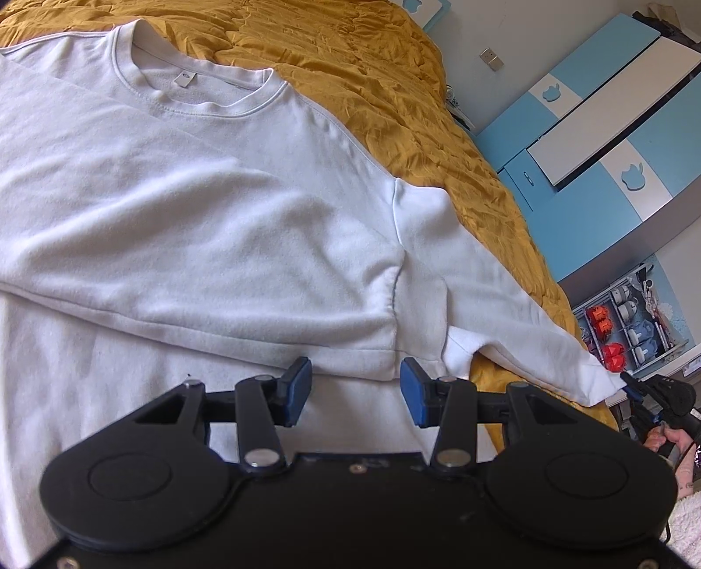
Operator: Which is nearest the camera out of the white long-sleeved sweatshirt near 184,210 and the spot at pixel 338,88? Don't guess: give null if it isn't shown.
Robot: white long-sleeved sweatshirt near 184,210
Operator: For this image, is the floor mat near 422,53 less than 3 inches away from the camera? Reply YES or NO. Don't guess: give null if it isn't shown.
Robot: null
